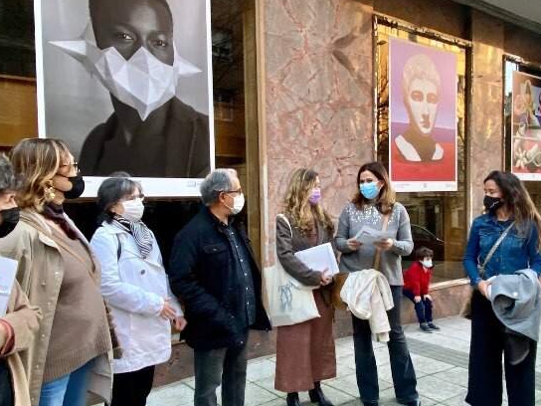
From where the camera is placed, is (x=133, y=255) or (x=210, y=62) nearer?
(x=133, y=255)

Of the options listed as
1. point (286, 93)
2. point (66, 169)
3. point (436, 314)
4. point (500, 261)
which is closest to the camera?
point (66, 169)

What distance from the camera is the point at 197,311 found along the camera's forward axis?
9.61 ft

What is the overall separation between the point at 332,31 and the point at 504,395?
4247 mm

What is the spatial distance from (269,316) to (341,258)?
29.9 inches

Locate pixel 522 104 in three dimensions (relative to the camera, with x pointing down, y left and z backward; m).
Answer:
(-1.69, -4.35, -8.30)

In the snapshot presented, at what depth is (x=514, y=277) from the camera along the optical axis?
332 centimetres

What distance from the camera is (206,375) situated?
10.0 ft

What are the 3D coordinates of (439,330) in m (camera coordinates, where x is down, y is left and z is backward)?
(1.67, -2.21, -6.22)

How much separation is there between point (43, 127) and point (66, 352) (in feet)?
7.83

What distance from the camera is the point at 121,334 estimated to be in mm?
2666

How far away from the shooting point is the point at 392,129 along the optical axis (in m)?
6.50

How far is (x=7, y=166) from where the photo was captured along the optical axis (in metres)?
1.80

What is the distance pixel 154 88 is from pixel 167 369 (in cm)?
264

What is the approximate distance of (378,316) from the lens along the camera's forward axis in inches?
142

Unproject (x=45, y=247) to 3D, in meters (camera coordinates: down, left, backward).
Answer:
(0.19, 0.97, -2.10)

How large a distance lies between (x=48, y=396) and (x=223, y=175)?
1584mm

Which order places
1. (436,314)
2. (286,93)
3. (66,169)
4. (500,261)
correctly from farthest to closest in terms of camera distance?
(436,314)
(286,93)
(500,261)
(66,169)

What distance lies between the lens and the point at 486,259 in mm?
3526

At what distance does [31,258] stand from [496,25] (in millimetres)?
8010

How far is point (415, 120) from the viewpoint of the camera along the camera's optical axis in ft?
22.2

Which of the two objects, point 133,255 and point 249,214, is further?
point 249,214
